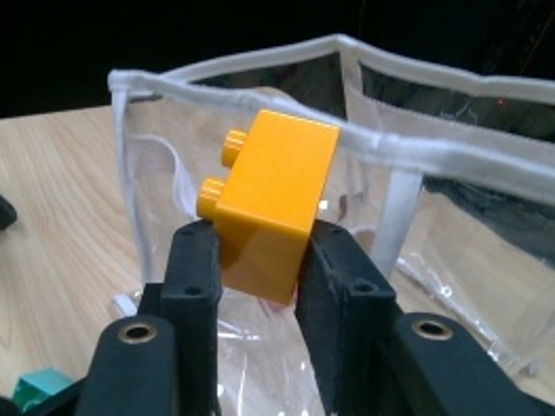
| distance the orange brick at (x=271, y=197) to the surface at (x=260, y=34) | 162.9 cm |
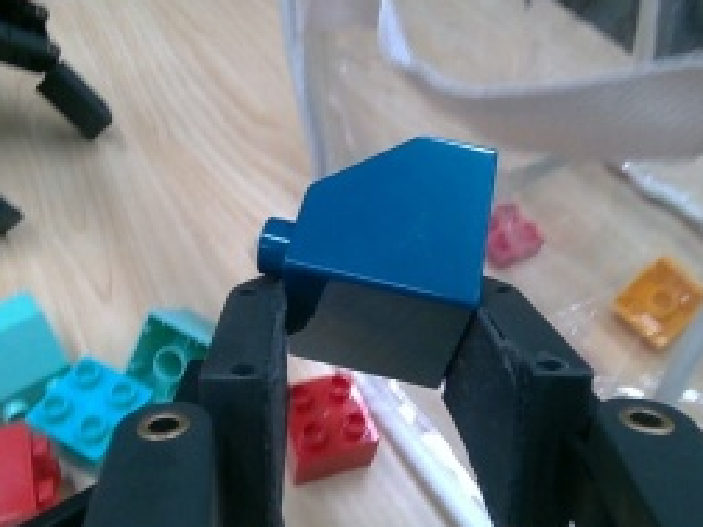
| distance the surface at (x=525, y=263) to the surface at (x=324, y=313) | 23.3 cm |
